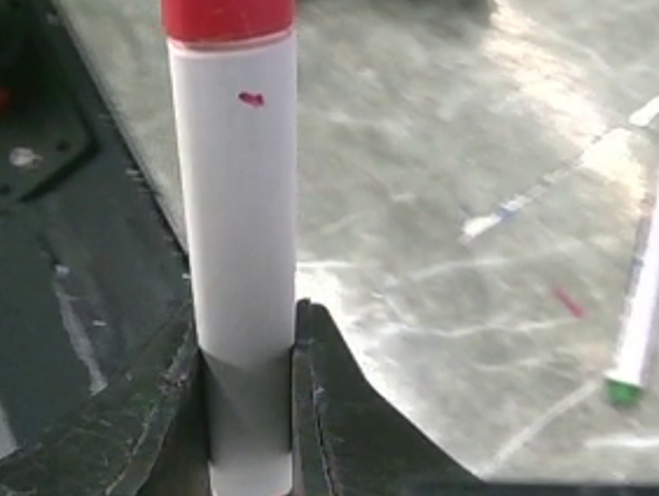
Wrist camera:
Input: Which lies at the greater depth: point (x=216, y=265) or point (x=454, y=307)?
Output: Point (x=454, y=307)
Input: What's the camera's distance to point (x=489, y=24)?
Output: 16.5 inches
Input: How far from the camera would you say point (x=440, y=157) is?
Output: 16.2 inches
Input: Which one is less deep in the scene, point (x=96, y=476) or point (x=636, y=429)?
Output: Point (x=96, y=476)
